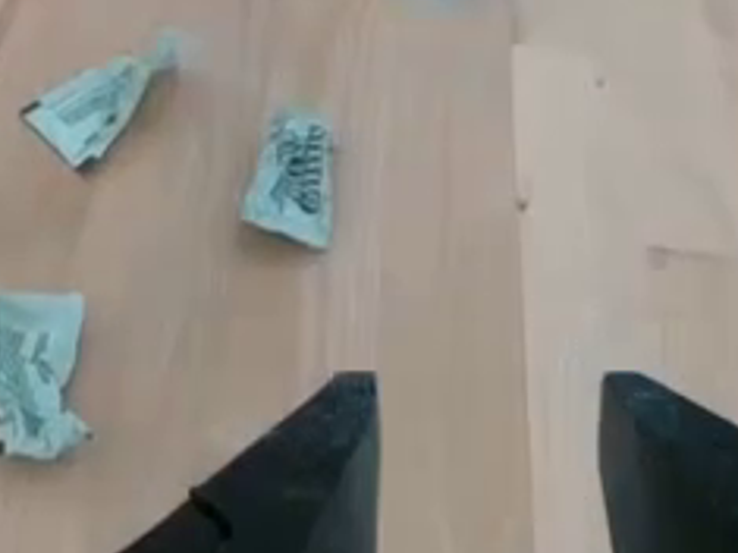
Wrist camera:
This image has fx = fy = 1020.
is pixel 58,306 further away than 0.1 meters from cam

Yes.

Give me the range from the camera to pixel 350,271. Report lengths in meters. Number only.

0.323

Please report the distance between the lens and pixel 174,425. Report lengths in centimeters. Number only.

27.8

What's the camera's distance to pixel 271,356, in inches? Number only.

11.7

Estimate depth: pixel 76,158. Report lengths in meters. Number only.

0.326

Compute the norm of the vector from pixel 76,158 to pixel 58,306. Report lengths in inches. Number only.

2.3

